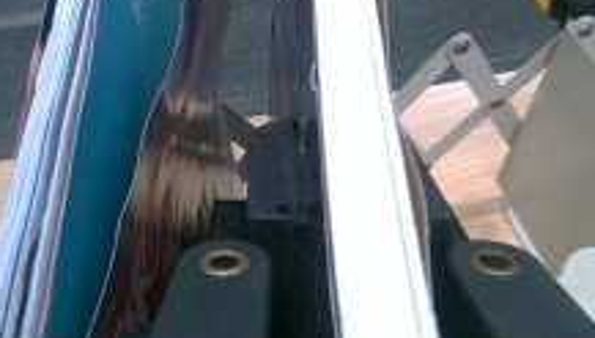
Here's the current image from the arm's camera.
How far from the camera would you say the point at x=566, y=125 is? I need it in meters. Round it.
approx. 0.32 meters
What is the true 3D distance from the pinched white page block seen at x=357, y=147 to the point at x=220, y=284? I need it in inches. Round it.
approx. 1 inch
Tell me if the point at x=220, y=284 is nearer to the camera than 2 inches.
no
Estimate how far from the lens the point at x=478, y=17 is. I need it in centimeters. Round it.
approx. 155 centimeters
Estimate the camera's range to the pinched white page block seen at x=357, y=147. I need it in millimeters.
approx. 73 millimeters
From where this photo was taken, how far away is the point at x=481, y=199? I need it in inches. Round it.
approx. 17 inches
